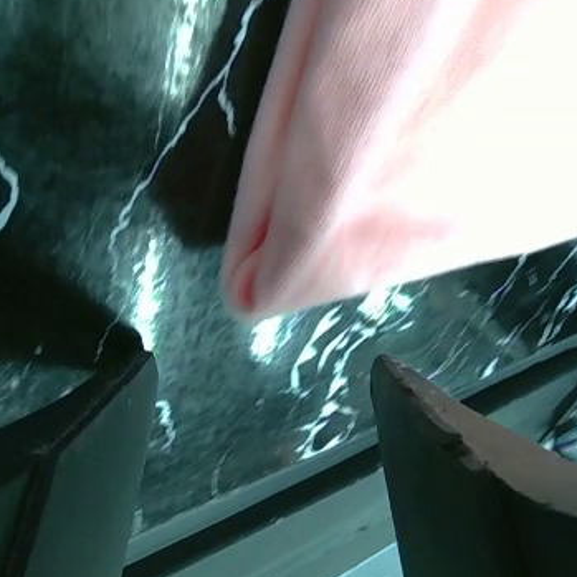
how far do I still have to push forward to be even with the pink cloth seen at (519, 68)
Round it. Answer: 4 centimeters.
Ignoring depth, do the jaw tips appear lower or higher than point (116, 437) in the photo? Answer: Higher.
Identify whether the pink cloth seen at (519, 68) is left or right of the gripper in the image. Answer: Right.
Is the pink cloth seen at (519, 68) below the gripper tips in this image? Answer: No.
